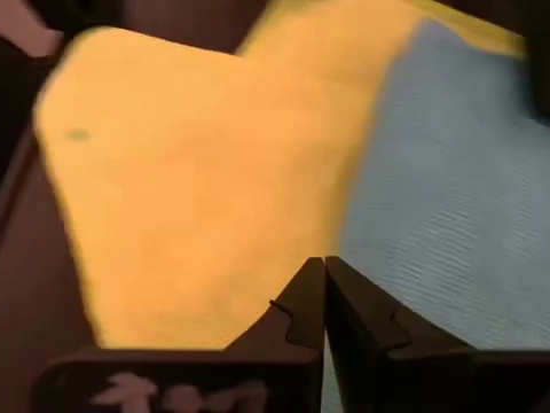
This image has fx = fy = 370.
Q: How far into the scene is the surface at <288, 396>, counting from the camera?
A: 1.4 in
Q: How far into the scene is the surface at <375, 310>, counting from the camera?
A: 2.8 in
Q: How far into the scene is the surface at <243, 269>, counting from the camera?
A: 6.1 in
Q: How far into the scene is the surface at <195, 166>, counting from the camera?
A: 6.9 in
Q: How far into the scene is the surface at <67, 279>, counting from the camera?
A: 6.6 in
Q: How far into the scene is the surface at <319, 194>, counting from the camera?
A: 6.5 in
